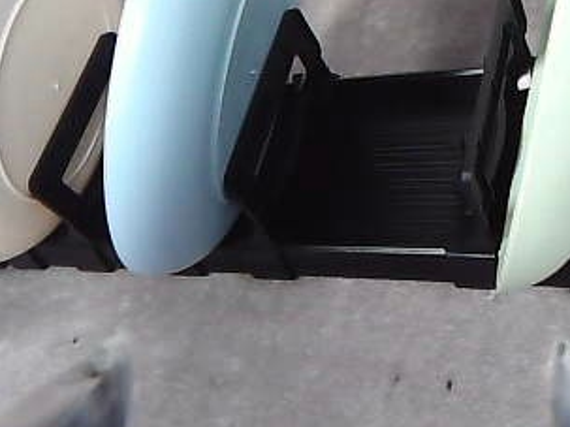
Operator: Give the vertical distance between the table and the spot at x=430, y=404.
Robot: The spot at x=430, y=404 is 0 mm above the table.
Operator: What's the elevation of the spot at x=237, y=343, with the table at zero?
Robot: Measured up from the table, the spot at x=237, y=343 is at 0 mm.
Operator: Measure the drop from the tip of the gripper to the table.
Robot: The fingertips are 211 mm off the table.
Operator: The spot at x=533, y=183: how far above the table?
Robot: Measured up from the table, the spot at x=533, y=183 is at 128 mm.
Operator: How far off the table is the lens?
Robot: The lens's height over the table is 324 mm.
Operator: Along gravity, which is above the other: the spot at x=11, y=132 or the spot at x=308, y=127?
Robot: Of the spot at x=11, y=132 and the spot at x=308, y=127, the spot at x=11, y=132 is higher.
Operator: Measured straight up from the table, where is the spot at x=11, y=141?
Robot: Relative to the table, the height of the spot at x=11, y=141 is 102 mm.
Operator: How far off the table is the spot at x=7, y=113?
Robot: Relative to the table, the height of the spot at x=7, y=113 is 114 mm.
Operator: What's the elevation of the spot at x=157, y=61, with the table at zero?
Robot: The spot at x=157, y=61 is 161 mm above the table.
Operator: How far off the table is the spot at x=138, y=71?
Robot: Measured up from the table, the spot at x=138, y=71 is at 162 mm.
